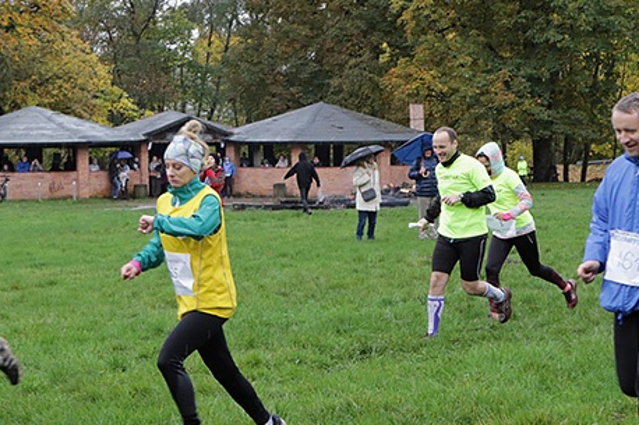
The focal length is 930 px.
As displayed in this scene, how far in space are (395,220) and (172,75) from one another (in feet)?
144

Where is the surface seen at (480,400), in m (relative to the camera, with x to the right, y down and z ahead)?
(1.10, 1.29, 6.34)

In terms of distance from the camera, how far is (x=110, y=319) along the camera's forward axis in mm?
10218

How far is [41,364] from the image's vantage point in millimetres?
8157

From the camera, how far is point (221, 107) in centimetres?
6750

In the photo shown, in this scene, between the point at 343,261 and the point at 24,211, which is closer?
the point at 343,261

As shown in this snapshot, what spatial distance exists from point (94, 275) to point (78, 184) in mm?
26122

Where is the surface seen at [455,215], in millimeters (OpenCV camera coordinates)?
(1259, 25, 8580)

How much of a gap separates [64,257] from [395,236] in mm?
6344

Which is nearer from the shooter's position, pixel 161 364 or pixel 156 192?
pixel 161 364

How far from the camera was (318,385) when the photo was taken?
7.16 meters

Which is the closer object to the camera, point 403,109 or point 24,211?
point 24,211

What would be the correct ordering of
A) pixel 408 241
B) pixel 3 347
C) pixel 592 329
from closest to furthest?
pixel 3 347 < pixel 592 329 < pixel 408 241

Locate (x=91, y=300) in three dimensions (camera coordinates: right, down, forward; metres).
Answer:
(-2.85, 1.10, 11.60)

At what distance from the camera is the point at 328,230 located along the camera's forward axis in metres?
20.1

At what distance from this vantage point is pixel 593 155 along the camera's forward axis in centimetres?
6012

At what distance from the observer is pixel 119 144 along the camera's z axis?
1500 inches

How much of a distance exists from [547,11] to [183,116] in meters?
15.7

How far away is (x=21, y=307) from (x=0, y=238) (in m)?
9.43

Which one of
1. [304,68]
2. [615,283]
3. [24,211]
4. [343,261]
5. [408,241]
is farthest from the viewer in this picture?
[304,68]

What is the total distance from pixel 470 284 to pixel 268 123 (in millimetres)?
29043

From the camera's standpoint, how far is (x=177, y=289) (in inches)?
215

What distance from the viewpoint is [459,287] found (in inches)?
453
